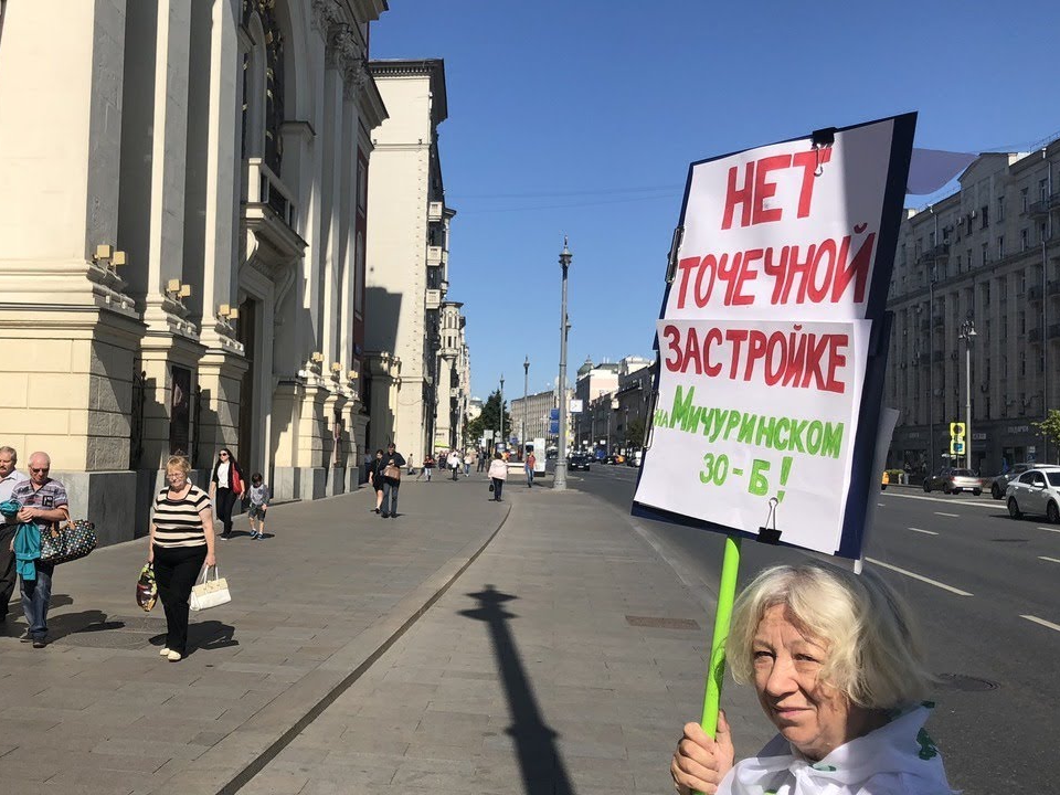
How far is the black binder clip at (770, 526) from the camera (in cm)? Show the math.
Edge pixels: (775, 496), (769, 544)
True span: about 12.2 cm
Span in pixels = sqrt((775 - 769)^2 + (544 - 496)^2) = 48 px
Focal length: about 1120 px
Distance = focal length * true span / span in pixels = 1120 * 12.2 / 48 = 284.7 cm
